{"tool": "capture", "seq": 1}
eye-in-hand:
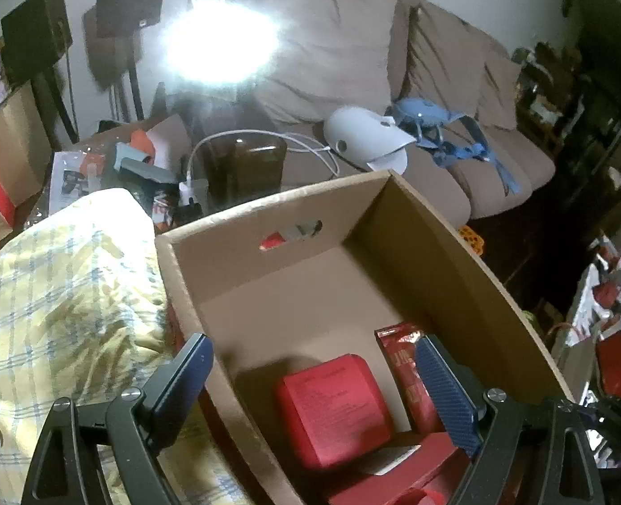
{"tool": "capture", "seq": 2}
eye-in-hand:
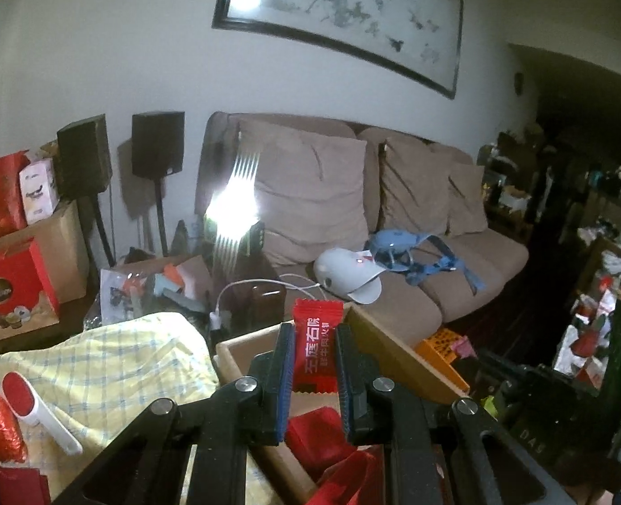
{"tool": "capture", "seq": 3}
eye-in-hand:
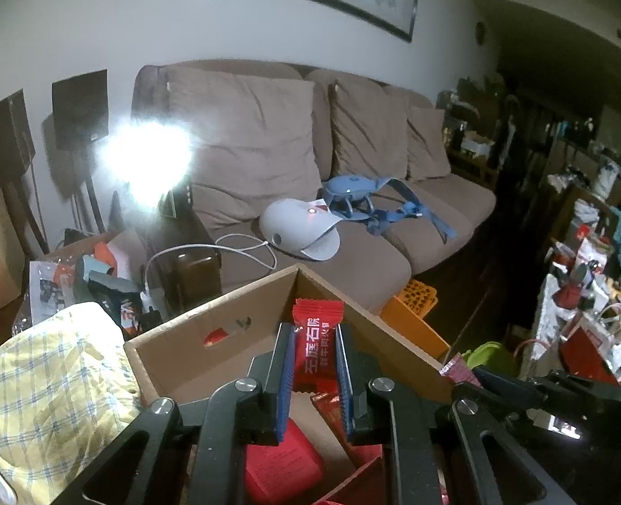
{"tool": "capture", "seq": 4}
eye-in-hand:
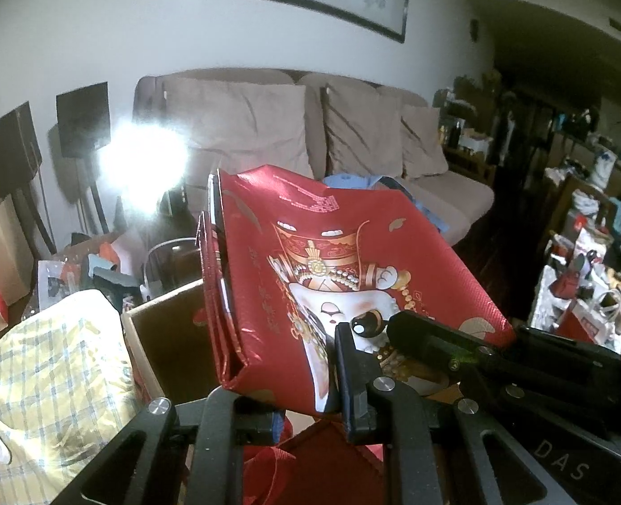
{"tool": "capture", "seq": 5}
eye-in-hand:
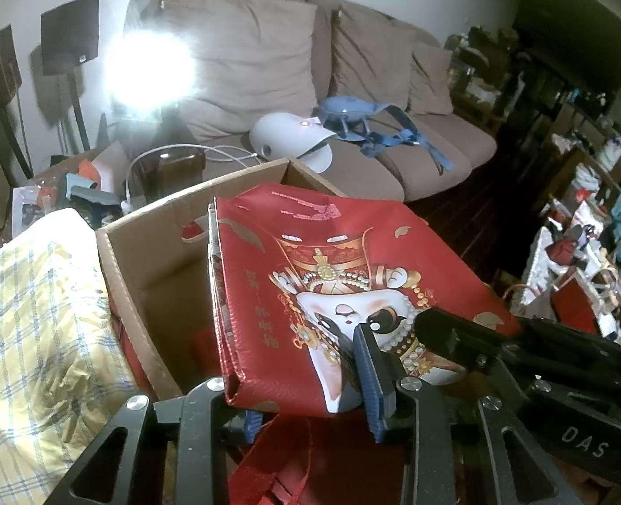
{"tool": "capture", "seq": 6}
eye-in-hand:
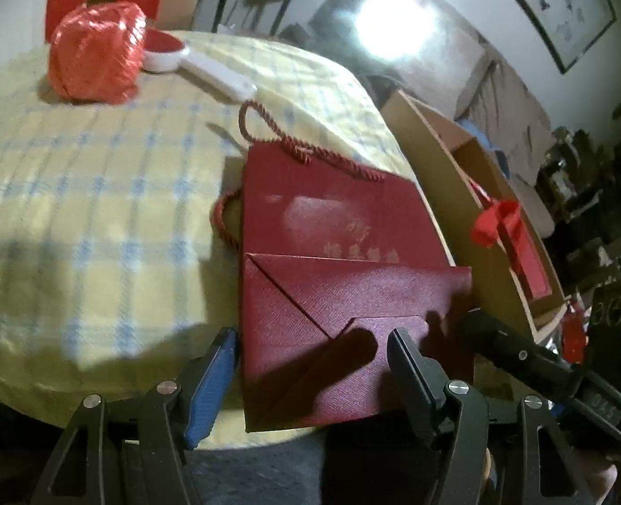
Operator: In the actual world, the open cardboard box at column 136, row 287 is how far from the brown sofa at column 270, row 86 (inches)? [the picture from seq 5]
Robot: ~29.1 in
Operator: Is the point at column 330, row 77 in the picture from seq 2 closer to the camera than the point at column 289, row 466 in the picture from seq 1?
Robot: no
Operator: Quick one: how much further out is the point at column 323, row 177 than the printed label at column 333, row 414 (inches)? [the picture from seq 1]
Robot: ~16.3 in
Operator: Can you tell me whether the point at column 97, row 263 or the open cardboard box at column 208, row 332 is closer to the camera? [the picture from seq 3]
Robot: the open cardboard box at column 208, row 332
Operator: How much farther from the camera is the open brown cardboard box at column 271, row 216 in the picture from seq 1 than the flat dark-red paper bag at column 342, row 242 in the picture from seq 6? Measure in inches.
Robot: 2.8 in
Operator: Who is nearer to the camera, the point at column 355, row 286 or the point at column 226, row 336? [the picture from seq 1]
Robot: the point at column 226, row 336
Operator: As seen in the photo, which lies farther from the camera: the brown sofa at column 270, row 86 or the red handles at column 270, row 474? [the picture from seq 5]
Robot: the brown sofa
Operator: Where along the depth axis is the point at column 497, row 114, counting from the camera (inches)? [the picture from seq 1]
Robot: ~45.5 in
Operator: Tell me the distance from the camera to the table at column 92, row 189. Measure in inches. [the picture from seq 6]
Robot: ~5.3 in
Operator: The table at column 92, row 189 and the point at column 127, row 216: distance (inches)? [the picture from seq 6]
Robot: ~1.5 in
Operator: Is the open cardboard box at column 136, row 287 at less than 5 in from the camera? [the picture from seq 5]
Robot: no
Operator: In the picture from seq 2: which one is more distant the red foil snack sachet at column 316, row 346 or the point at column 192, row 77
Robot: the point at column 192, row 77
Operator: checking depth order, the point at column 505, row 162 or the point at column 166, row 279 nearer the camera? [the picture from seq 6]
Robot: the point at column 166, row 279
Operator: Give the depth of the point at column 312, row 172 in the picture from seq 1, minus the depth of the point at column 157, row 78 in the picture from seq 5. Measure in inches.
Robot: 8.5 in
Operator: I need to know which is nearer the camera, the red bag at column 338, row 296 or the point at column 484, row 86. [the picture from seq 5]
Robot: the red bag at column 338, row 296
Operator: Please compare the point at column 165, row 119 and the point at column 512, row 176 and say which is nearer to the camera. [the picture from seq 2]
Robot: the point at column 165, row 119
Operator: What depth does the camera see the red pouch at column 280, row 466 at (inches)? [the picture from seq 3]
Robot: ~7.4 in
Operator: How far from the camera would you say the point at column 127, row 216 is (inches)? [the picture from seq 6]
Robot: ~5.5 in
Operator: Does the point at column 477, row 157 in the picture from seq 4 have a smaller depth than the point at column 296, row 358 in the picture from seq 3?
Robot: no
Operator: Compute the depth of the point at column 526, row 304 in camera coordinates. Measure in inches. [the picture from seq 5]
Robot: ~22.1 in
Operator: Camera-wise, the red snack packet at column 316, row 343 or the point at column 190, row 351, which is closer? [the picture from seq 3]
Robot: the red snack packet at column 316, row 343
